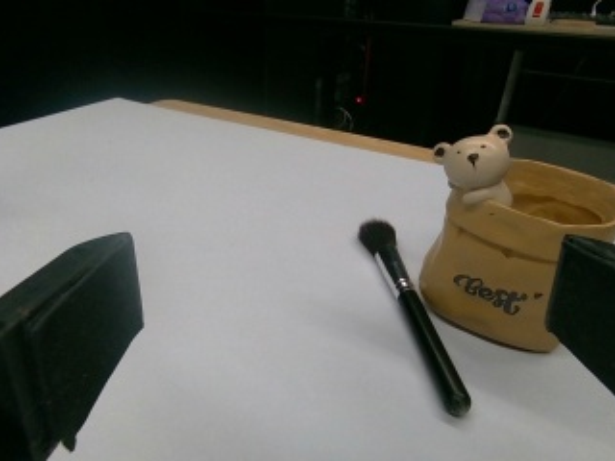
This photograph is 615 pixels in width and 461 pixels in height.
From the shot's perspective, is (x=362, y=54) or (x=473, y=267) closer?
(x=473, y=267)

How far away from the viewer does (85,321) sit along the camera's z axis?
0.217 ft

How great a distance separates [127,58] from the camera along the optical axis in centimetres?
140.3

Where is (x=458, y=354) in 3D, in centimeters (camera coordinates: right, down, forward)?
(7.7, 6.3, 21.3)

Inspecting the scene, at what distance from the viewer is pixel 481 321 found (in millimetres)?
212

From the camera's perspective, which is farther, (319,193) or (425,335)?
(319,193)

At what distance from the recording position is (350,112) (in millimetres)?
2079

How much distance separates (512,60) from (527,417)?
1.569 metres

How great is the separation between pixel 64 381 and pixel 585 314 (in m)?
0.091

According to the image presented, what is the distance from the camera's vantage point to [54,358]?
2.30 inches

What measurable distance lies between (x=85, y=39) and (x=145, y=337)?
136.5cm

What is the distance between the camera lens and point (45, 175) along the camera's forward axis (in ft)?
1.316

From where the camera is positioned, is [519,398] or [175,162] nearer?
[519,398]

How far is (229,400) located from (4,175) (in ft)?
1.171

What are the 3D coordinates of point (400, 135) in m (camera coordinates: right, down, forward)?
(0.412, -0.420, 1.847)

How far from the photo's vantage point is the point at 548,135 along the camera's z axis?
5.000 ft

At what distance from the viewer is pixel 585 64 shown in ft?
4.631
